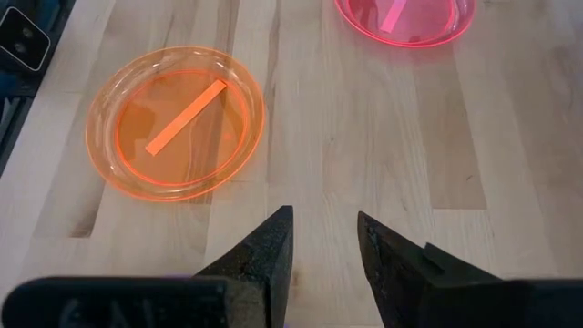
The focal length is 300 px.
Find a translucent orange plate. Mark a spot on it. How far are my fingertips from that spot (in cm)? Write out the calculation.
Where the fingertips would meet: pixel (323, 215), depth ≈ 10.9 cm
Translucent orange plate: pixel (177, 112), depth ≈ 27.7 cm
Ahead = object depth - fingertip depth = 27.7 - 10.9 = 16.8 cm
Right of the fingertips ≈ -12.1 cm
Down from the fingertips ≈ -6.8 cm
Total distance = sqrt(ahead^2 + right^2 + down^2) = sqrt(16.8^2 + (-12.1)^2 + (-6.8)^2) = 21.8 cm
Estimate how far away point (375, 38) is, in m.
0.303
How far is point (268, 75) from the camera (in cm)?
29.5
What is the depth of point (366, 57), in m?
0.305
